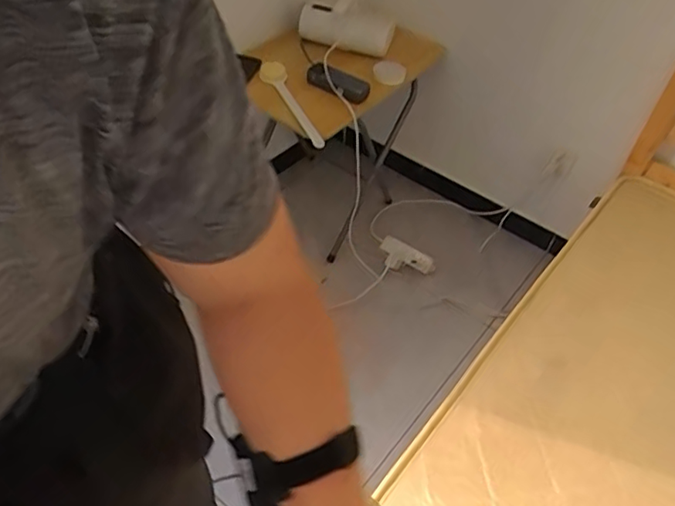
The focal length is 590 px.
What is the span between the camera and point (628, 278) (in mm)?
1253

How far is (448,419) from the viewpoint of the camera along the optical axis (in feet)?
3.179

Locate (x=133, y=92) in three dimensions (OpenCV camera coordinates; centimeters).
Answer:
(-8.7, -6.9, 25.2)

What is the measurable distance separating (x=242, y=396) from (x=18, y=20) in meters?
0.269

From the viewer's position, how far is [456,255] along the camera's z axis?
166.1cm

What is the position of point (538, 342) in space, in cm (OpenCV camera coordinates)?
(43.3, 19.2, 126.8)

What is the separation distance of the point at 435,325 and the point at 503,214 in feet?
1.308

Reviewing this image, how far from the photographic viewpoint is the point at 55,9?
207mm

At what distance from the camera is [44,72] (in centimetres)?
22.1

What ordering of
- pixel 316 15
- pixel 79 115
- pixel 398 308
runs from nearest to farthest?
pixel 79 115, pixel 316 15, pixel 398 308

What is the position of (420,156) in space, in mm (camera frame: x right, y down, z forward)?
(258, -302, 1831)

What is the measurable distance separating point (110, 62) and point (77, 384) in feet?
0.858

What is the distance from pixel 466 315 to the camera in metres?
1.606

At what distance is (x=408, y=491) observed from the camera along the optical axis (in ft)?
2.926

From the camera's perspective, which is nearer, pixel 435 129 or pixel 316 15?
pixel 316 15

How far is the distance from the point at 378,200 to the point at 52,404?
4.527 ft

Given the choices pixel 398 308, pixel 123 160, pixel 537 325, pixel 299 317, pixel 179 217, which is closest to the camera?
pixel 123 160

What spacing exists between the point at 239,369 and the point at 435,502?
0.612 m

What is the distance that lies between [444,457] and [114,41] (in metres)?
0.841

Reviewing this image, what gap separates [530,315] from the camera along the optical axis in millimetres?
1303

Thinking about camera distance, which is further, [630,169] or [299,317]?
[630,169]

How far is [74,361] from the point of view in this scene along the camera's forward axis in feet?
1.348

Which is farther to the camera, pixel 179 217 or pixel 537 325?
pixel 537 325
